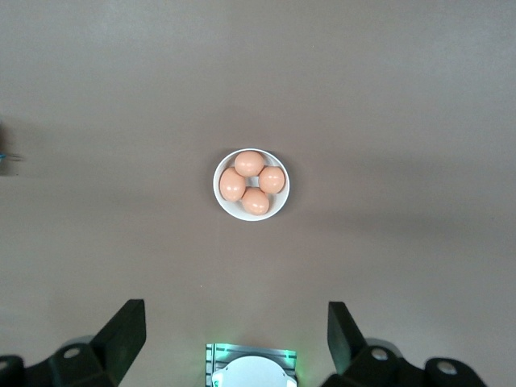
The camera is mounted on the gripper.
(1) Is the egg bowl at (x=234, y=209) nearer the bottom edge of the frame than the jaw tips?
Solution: no
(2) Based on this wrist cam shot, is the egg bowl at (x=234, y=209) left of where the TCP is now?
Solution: yes
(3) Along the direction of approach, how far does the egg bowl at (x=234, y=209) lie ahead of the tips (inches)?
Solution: 13.8
